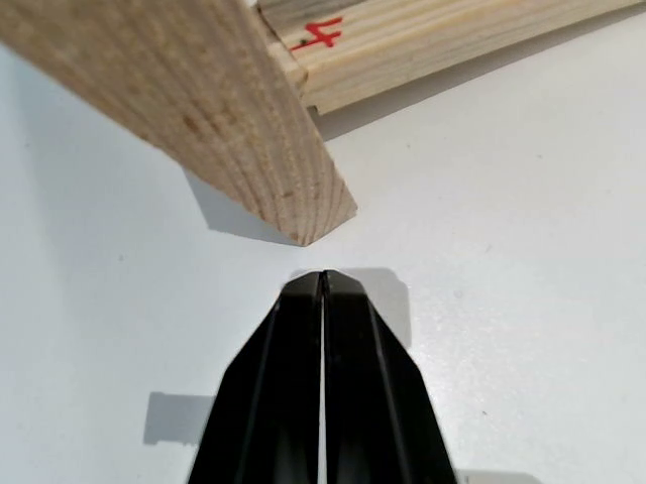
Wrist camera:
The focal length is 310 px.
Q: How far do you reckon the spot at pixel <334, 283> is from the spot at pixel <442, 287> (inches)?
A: I get 1.6 in.
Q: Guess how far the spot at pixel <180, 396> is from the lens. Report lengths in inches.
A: Maybe 4.1 in.
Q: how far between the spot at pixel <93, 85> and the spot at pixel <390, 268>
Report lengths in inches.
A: Somewhere around 3.5 in.
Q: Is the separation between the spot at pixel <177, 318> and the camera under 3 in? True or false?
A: False
